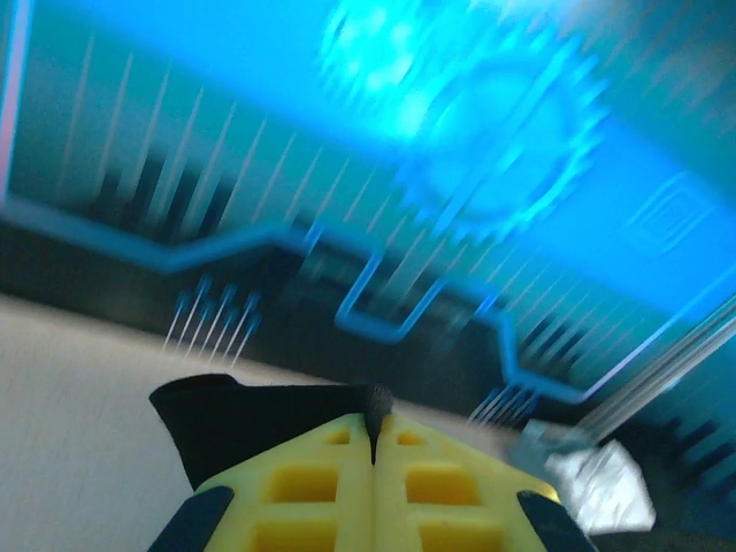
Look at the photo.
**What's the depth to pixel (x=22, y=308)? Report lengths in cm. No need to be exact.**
~61 cm.

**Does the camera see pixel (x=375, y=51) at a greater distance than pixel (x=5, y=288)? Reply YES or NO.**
NO.

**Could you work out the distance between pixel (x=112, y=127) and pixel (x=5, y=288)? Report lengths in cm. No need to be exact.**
~29 cm.

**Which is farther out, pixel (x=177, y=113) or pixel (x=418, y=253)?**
Pixel (x=418, y=253).

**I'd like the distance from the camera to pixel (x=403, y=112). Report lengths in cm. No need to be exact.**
~55 cm.

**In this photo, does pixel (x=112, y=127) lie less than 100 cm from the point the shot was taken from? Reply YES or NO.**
YES.

